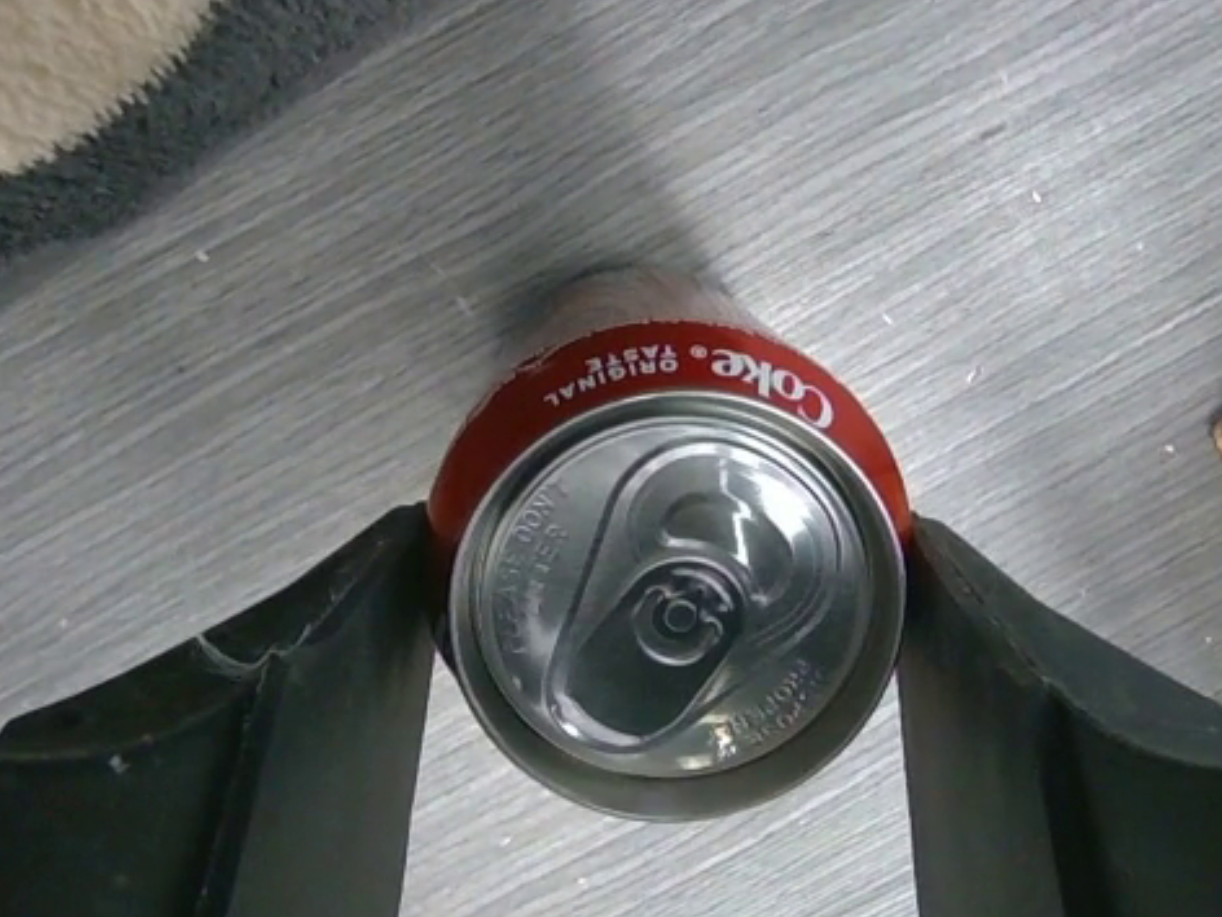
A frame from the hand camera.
> Quick one: is the can under 3.4 inches wide? Yes or no?
Yes.
> What's the range from the camera to the can?
4.6 inches.
